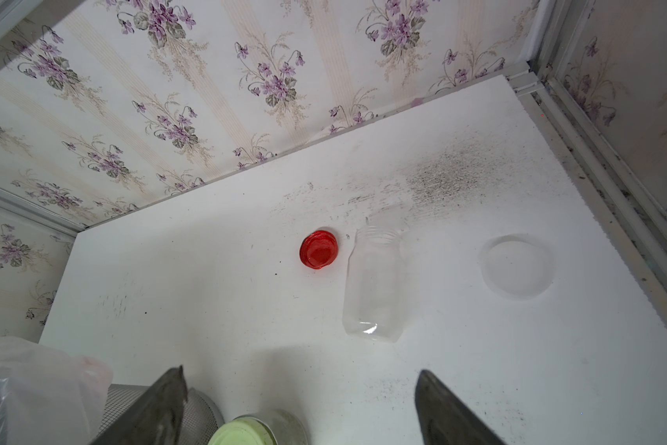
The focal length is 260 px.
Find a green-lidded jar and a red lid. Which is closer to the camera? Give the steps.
Green-lidded jar: at (261, 442), depth ≈ 26.3 cm
Red lid: at (319, 249), depth ≈ 44.3 cm
Comparison: 26.3 < 44.3
Closer to the camera: green-lidded jar
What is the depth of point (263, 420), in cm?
29.2
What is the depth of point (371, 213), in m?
0.438
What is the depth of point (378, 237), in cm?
40.4
